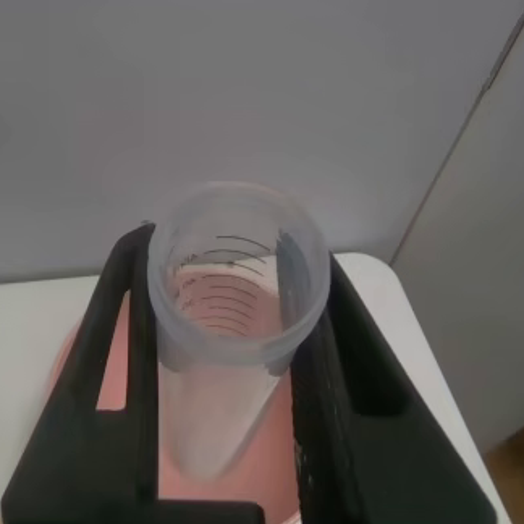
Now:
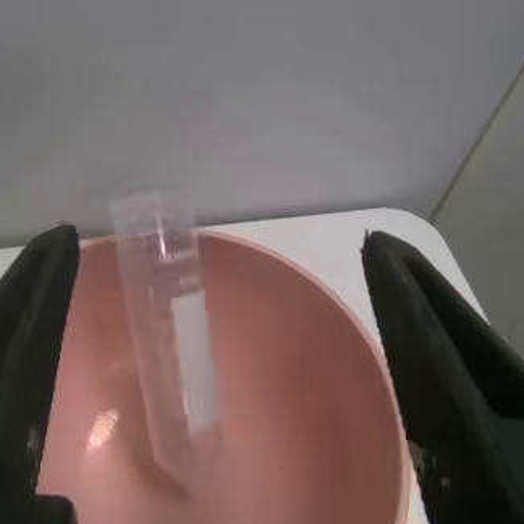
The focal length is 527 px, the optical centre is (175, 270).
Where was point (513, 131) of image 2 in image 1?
[448, 198]
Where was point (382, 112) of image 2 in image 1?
[348, 185]
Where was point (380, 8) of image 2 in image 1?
[342, 122]
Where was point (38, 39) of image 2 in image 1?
[112, 141]
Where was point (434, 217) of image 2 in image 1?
[395, 258]
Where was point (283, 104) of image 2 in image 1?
[277, 180]
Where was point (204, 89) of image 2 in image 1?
[222, 170]
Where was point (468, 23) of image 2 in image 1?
[403, 130]
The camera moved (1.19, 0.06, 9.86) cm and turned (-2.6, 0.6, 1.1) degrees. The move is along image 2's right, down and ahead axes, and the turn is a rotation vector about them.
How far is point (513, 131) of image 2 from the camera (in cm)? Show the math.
Same point in image 1: (448, 198)
Lens distortion: small
Corrected for the turn = (448, 198) rotated by (2.6, -0.6, -1.1) degrees = (441, 169)
Disparity in x = 441 - 513 = -72 px
Pixels from centre = 441 - 175 = 266 px
Depth = (focal length × move right - pixels from centre × move ahead) / disparity = (527 × 1.19 - 266 × 9.86) / (-72) = (627.13 - 2622.76) / (-72) = -1995.63 / (-72) = 27.7 cm
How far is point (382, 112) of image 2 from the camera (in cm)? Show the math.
Same point in image 1: (348, 185)
Lens distortion: small
Corrected for the turn = (348, 185) rotated by (2.6, -0.6, -1.1) degrees = (341, 157)
Disparity in y = 157 - 112 = 45 px
Pixels from centre = 157 - 270 = -113 px
Depth = (focal length × move down - pixels from centre × move ahead) / disparity = (527 × 0.06 - (-113) × 9.86) / 45 = (31.62 - (-1114.18)) / 45 = 1145.8 / 45 = 25.5 cm
